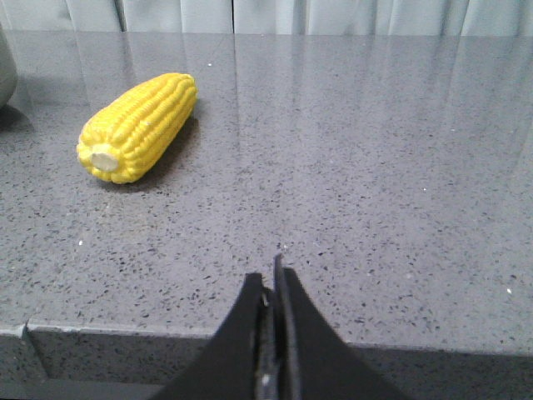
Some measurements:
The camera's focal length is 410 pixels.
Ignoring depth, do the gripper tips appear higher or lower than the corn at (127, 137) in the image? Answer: The gripper tips are lower in the image.
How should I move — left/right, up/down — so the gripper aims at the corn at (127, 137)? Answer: Move 0.093 meters to the left and 0.010 meters up to align with the corn at (127, 137).
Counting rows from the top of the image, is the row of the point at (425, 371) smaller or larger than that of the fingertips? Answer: The row number is larger for the point at (425, 371).
